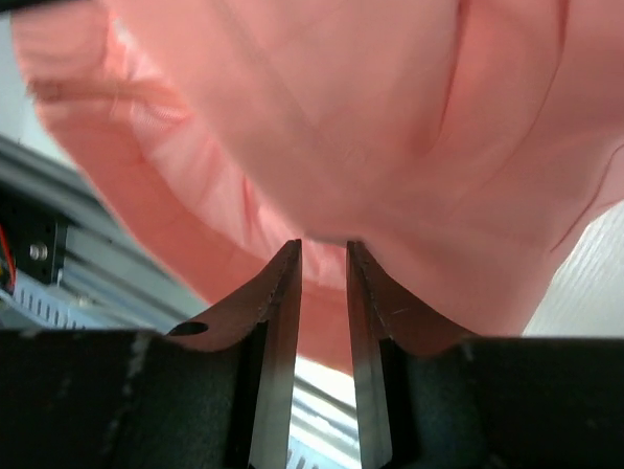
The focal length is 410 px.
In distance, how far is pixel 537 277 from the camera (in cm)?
18.4

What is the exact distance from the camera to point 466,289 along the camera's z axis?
0.187 metres

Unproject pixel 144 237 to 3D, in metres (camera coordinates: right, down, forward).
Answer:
(-0.087, 0.001, 0.216)

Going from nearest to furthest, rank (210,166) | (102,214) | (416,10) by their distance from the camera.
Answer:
1. (416,10)
2. (210,166)
3. (102,214)

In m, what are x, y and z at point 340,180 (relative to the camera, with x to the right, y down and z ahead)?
(0.013, -0.025, 0.187)

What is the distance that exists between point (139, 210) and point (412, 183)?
142 millimetres

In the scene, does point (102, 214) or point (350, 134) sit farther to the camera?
point (102, 214)

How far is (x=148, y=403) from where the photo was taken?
3.6 centimetres

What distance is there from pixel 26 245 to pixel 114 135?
0.692ft

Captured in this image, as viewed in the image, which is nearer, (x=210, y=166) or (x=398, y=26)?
(x=398, y=26)

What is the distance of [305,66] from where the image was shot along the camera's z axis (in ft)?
0.575

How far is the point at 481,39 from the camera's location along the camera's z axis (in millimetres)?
177

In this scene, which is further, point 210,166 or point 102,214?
point 102,214

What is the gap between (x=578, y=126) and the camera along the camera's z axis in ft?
0.546

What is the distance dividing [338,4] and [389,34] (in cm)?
2.4

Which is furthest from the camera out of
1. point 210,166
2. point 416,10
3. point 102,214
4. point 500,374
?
point 102,214

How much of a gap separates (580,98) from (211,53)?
15.3 centimetres

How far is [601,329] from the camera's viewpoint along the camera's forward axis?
21.3 cm

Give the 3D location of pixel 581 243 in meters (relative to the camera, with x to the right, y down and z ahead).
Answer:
(0.141, 0.005, 0.208)

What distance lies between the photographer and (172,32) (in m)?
0.170

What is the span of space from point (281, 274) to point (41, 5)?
0.165 metres

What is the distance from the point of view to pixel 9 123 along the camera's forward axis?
344 mm
